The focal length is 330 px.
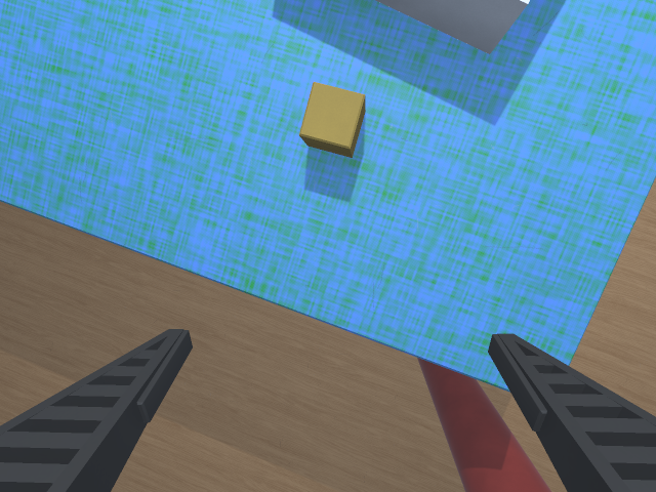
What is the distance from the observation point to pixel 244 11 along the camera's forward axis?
23.3 centimetres

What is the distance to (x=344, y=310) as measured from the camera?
24.3 cm

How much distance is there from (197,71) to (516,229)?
25.4 cm

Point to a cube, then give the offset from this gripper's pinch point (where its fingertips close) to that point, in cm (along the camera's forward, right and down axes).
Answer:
(333, 119), offset (9.6, 0.0, -10.7)

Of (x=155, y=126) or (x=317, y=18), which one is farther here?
(x=155, y=126)

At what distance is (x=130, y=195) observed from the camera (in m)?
0.255

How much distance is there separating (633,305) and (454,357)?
2.971 feet

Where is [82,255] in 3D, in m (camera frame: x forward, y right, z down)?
(0.996, -0.749, 0.030)

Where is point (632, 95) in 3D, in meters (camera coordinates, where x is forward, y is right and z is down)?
(0.209, 0.195, -0.096)

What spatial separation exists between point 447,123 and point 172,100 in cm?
20.1

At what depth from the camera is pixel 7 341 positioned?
3.461ft

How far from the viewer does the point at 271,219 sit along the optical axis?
0.800ft

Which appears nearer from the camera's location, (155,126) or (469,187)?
(469,187)

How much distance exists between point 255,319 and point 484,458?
2.250 ft

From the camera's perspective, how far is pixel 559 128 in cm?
21.6

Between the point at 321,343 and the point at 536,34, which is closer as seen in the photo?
the point at 536,34

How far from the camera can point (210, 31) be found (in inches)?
9.32

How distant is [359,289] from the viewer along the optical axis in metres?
0.241
